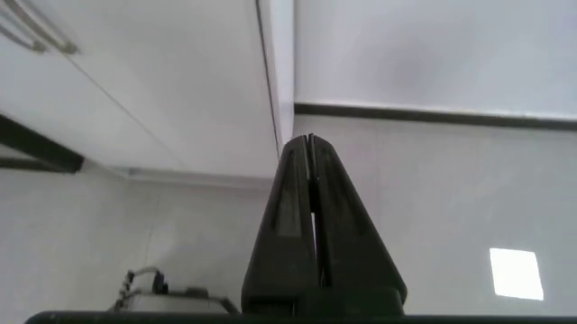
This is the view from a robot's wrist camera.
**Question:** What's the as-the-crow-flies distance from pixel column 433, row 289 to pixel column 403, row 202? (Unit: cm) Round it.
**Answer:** 28 centimeters

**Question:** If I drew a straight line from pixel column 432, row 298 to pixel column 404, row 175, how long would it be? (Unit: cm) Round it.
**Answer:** 40 centimeters

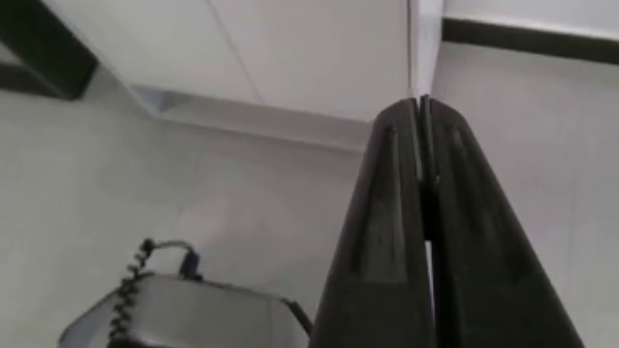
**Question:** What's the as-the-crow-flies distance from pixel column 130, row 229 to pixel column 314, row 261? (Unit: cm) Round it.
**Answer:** 37 centimeters

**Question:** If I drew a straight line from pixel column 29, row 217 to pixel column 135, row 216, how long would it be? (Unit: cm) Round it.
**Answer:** 21 centimeters

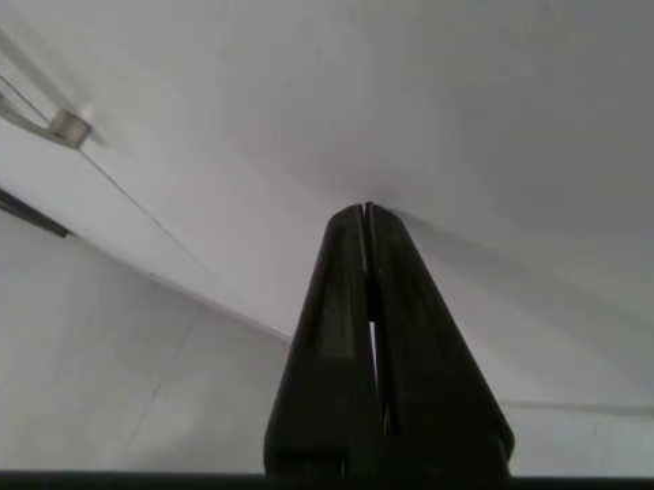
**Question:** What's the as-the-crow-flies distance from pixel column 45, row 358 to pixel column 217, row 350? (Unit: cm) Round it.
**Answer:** 33 centimeters

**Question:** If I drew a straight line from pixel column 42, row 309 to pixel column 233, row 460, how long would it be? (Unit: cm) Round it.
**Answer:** 48 centimeters

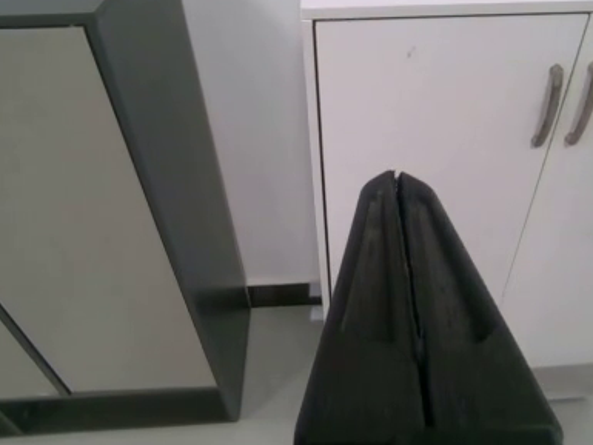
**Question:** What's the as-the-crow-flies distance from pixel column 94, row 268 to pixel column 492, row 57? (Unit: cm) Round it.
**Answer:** 56 centimeters

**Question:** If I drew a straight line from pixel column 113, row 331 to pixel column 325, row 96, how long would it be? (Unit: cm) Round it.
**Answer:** 51 centimeters

